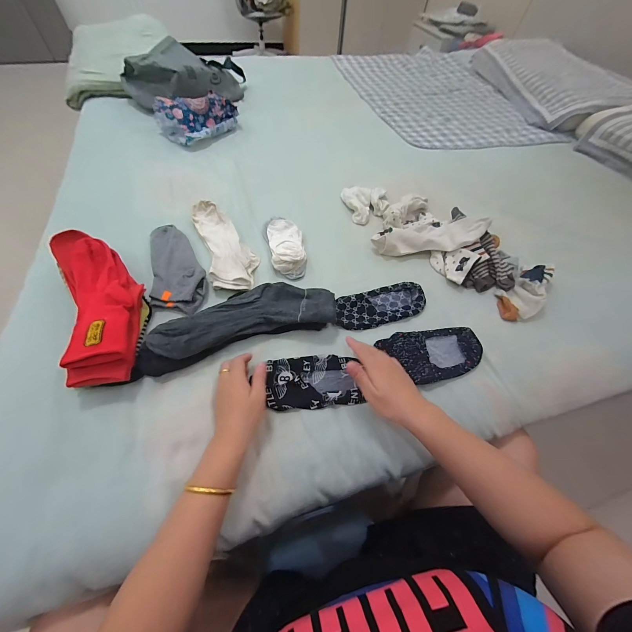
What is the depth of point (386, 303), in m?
0.51
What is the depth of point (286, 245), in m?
0.56
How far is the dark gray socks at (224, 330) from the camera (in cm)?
45.1
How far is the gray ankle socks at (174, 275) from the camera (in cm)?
51.5
